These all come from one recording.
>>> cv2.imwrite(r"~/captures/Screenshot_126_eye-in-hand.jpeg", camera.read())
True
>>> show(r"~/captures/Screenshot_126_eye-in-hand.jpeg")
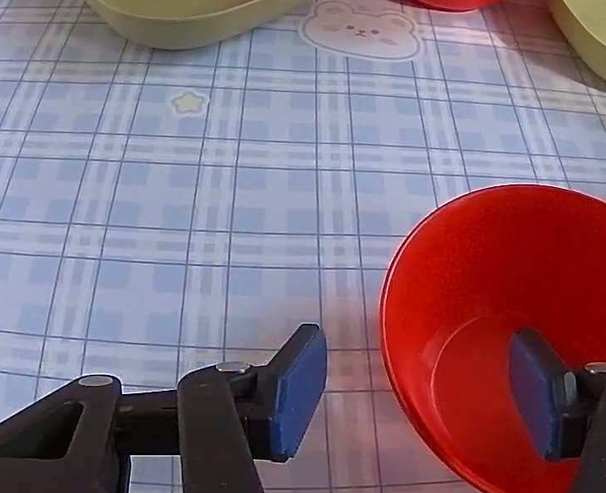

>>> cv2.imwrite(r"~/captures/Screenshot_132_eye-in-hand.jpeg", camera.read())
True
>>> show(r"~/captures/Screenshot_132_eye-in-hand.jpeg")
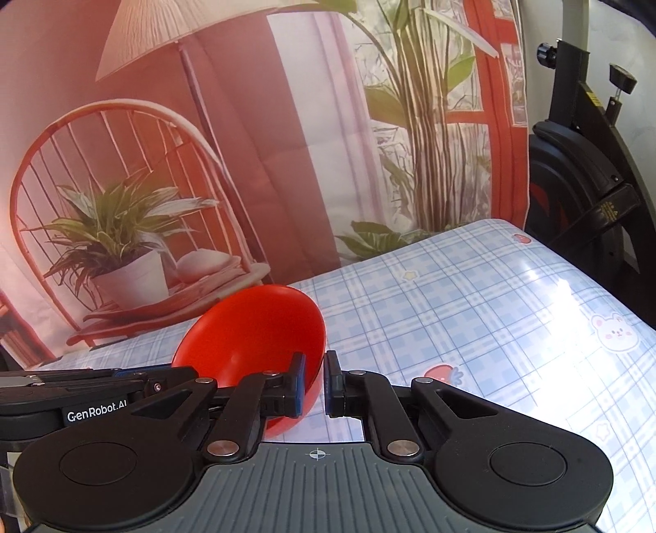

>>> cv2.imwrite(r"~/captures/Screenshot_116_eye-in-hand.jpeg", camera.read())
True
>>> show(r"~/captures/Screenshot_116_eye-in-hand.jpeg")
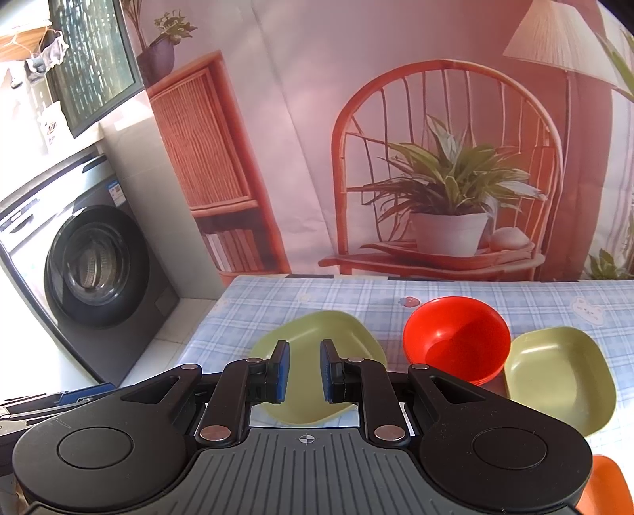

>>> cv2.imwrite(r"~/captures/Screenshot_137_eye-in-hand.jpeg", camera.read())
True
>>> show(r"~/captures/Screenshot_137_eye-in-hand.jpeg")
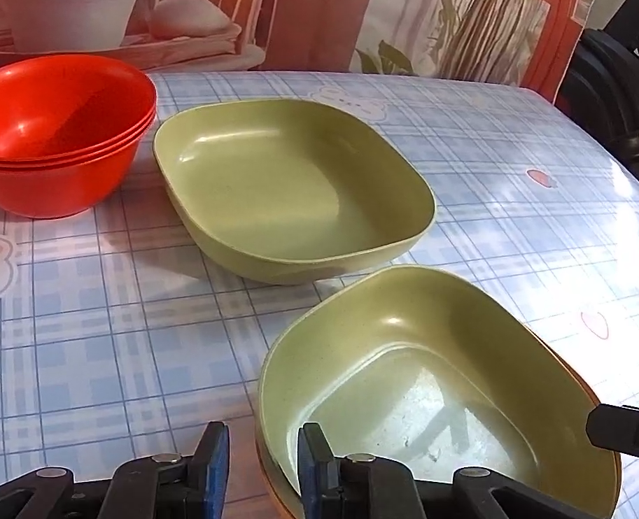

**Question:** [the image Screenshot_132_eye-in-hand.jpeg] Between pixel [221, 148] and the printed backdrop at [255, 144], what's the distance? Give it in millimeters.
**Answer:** 44 mm

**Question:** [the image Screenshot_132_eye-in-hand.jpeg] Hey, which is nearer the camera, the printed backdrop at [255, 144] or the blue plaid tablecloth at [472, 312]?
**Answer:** The blue plaid tablecloth

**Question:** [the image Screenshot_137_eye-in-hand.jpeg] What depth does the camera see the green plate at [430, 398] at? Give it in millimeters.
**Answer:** 222 mm

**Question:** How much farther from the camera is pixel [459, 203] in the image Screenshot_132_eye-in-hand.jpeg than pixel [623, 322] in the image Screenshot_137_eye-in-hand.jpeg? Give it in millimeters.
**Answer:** 139 mm

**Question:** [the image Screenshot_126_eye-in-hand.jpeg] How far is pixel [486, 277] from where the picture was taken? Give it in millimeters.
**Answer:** 216 mm

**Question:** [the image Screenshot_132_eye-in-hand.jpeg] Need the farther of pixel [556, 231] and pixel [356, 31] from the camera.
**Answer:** Pixel [556, 231]

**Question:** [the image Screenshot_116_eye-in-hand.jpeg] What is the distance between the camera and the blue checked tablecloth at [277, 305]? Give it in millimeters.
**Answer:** 479 mm

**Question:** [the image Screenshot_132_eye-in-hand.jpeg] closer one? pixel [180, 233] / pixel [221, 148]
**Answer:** Pixel [221, 148]

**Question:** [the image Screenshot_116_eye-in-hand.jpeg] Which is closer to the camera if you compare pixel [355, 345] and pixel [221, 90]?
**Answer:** Pixel [355, 345]

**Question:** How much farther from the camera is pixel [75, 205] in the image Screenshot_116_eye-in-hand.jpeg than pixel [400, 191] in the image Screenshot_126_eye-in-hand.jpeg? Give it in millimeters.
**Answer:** 614 mm

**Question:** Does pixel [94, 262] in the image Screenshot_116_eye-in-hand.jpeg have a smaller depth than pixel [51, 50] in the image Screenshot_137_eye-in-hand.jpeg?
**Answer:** No

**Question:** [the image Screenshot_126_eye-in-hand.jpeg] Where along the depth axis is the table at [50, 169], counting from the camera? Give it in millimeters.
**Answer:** 270 mm

